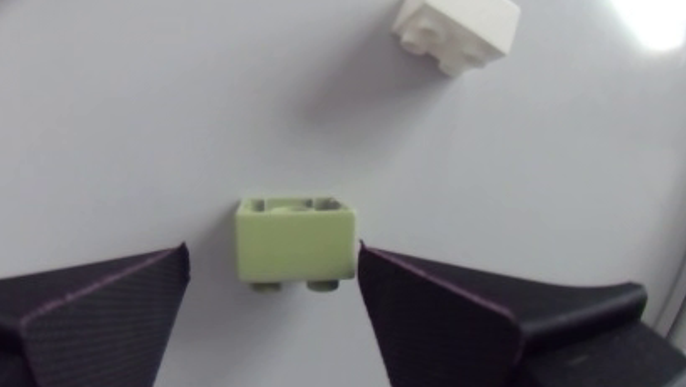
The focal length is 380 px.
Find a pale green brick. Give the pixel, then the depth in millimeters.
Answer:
(296, 238), 97 millimeters

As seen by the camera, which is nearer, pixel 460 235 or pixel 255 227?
pixel 255 227

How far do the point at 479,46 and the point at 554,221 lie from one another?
0.090 m

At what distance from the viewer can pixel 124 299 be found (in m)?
0.065

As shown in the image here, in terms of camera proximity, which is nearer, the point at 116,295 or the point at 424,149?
the point at 116,295

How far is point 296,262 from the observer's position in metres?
0.098

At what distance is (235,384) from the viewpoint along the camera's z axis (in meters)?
0.131

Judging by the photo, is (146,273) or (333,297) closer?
(146,273)

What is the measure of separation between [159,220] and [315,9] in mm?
92

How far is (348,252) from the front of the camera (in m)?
0.100

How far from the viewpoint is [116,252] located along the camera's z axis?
0.116 m

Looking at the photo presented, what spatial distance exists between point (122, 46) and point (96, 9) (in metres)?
0.020

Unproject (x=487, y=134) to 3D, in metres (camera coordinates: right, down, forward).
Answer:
(0.057, -0.021, 0.140)

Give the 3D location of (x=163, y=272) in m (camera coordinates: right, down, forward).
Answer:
(-0.043, 0.020, 0.084)

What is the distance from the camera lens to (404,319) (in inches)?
3.29

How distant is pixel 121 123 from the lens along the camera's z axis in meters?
0.112

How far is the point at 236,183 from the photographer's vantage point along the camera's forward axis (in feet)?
0.401

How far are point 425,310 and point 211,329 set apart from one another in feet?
0.282
